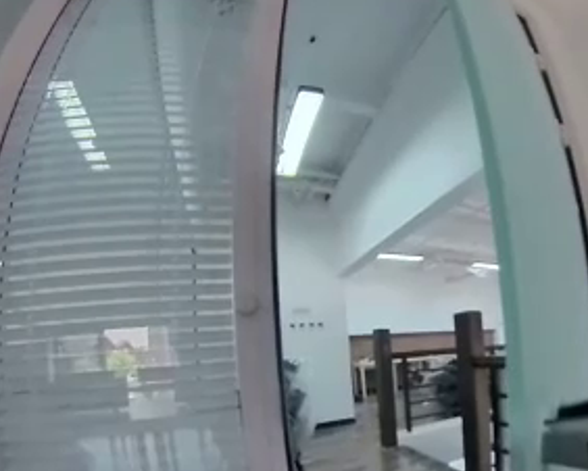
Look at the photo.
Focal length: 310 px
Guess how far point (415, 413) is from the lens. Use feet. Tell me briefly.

Maybe 10.0 ft.

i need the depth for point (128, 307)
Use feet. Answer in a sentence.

I'd say 1.3 ft.

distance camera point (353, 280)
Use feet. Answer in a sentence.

Point (353, 280) sits about 13.2 ft away.

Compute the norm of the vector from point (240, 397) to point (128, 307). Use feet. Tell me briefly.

About 0.6 ft, straight-line.

